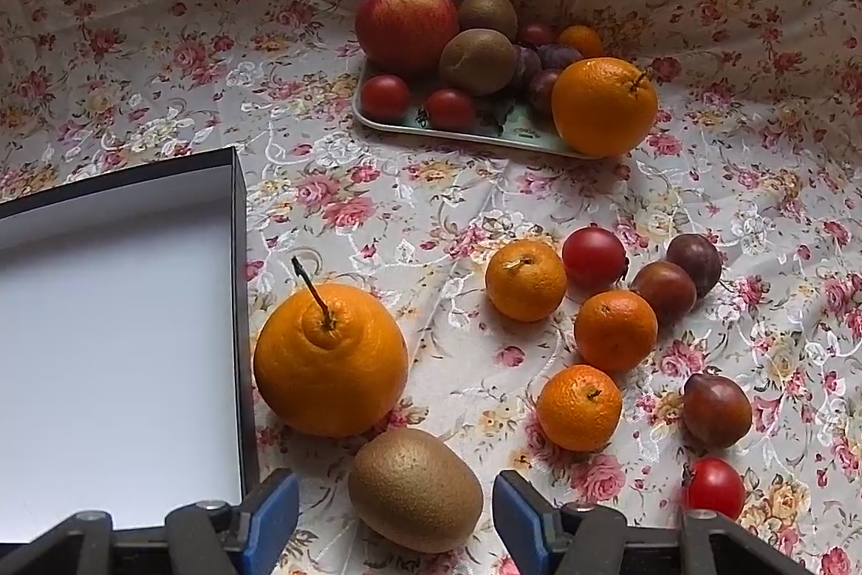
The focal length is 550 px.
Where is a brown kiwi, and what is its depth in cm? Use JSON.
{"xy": [411, 489], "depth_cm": 20.2}
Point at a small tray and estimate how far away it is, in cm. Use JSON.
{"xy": [505, 123], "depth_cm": 35.4}
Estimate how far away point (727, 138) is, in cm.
35.8
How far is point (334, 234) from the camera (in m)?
0.310
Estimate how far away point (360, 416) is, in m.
0.226
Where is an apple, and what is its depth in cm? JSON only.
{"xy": [407, 22], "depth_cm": 31.9}
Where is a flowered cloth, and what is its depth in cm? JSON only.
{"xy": [25, 26], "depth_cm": 32.1}
